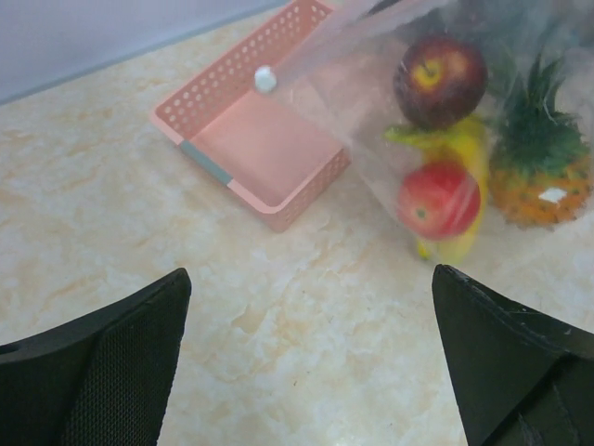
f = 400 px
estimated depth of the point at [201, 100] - 21.0 inches
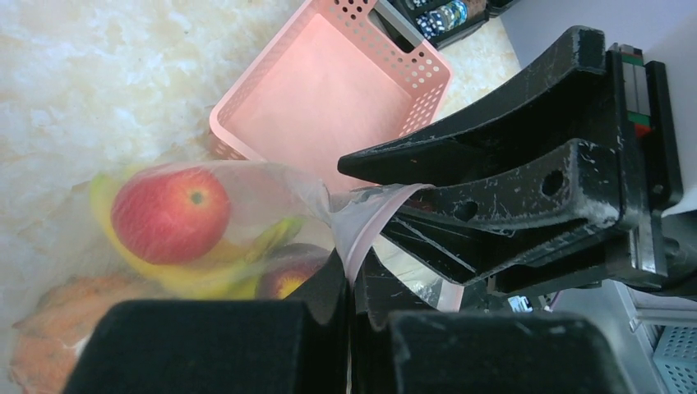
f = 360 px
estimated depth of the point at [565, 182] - 3.7 inches
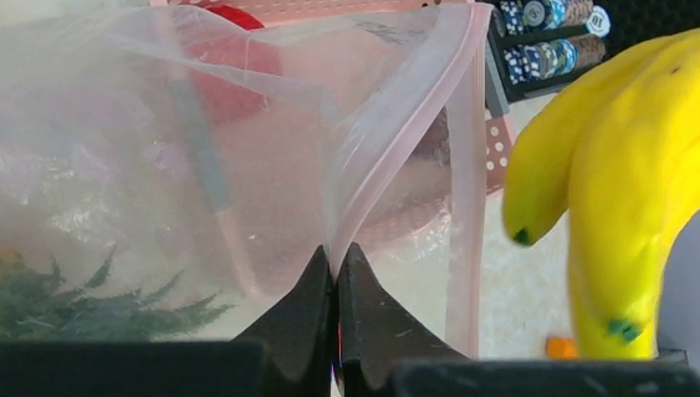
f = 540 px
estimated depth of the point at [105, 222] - 12.5 inches
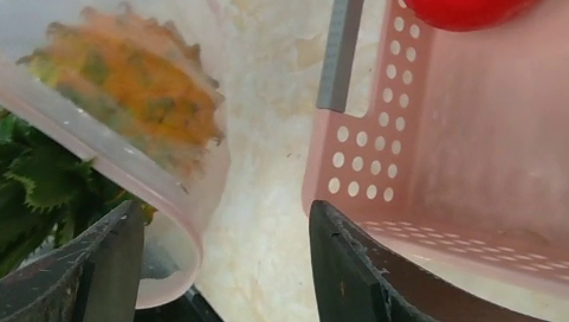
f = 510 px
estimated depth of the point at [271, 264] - 16.5 inches
